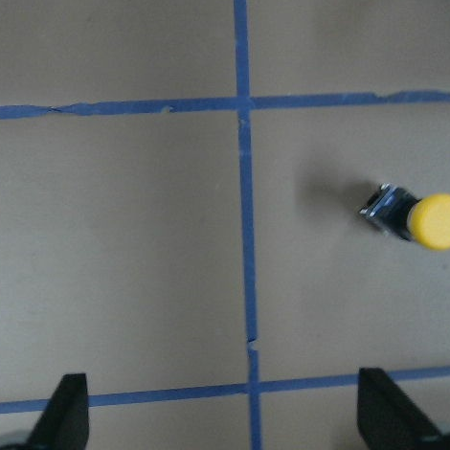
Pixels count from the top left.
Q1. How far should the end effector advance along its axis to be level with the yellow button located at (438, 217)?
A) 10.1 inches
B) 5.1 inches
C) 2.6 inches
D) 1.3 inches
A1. B)

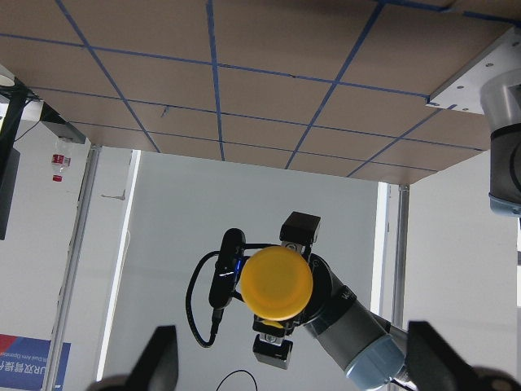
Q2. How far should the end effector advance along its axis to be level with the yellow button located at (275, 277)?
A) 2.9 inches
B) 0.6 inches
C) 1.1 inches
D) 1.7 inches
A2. D)

